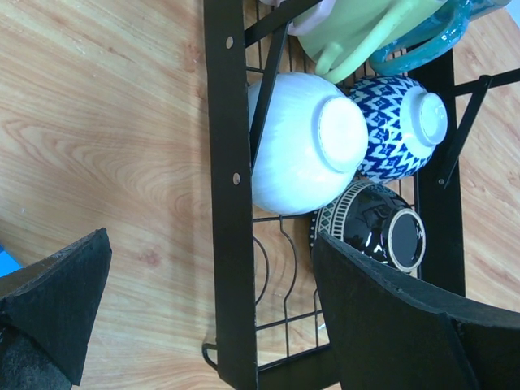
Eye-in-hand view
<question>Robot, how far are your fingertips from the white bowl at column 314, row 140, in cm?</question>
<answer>approximately 13 cm</answer>
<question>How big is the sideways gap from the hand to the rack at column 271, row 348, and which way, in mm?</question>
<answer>54 mm right</answer>
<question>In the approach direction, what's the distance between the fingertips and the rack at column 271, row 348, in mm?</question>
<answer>approximately 15 mm</answer>
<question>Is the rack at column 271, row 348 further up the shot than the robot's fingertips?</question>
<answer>no</answer>
